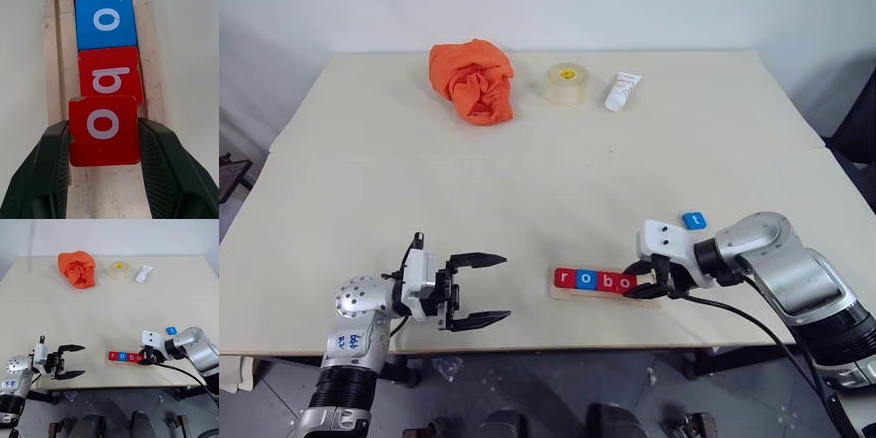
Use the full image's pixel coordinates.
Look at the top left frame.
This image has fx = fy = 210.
Operator: Has point x=64, y=19 got more than 7 in of space between it and the camera?
Robot: No
Operator: In this picture, how far from the camera is point x=136, y=23? [inches]
Robot: 4.9 in
Operator: How do point x=92, y=132 and the long pale wooden tray at x=51, y=59 compare, which is closer to the camera?
Robot: Point x=92, y=132
Operator: How far off is point x=169, y=48 from whoever took this picture? [inches]
Robot: 4.9 in
Operator: Along the viewing direction, how far away is point x=124, y=11? [inches]
Robot: 4.6 in
Operator: If you measured straight from point x=124, y=11 to the long pale wooden tray at x=51, y=59 with a ruler, what would you get? [inches]
Robot: 1.9 in
Operator: If you measured straight from point x=136, y=23 to point x=64, y=19 with a ruler, what would you get? [inches]
Robot: 1.6 in
Operator: From the camera, how far is point x=181, y=95? [inches]
Robot: 4.8 in
